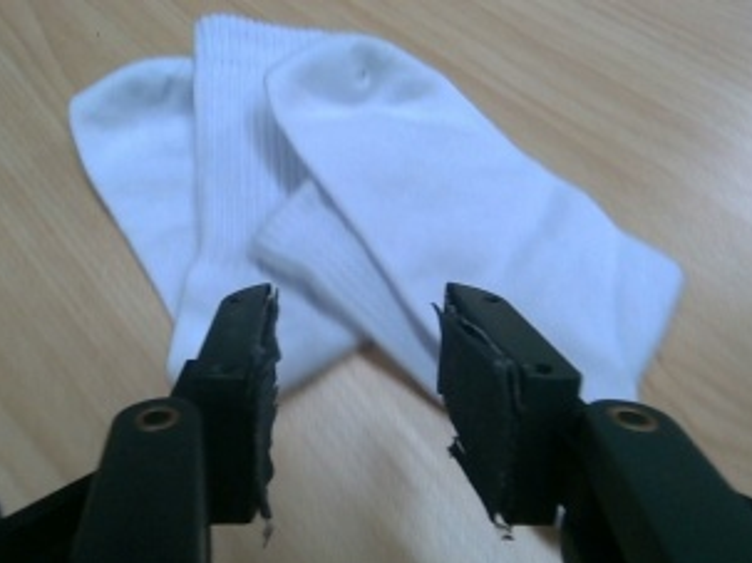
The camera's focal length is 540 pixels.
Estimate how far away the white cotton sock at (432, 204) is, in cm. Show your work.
Real size ≈ 15.2 cm
Opposite edges: (270, 73), (641, 373)
Apparent size = √((641 − 270)² + (373 − 73)²) = 477 px
Depth = focal length × real size ÷ apparent size = 540 × 15.2 ÷ 477 = 17.2 cm
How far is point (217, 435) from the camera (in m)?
0.077
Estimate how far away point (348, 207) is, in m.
0.175
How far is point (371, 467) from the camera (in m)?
0.153
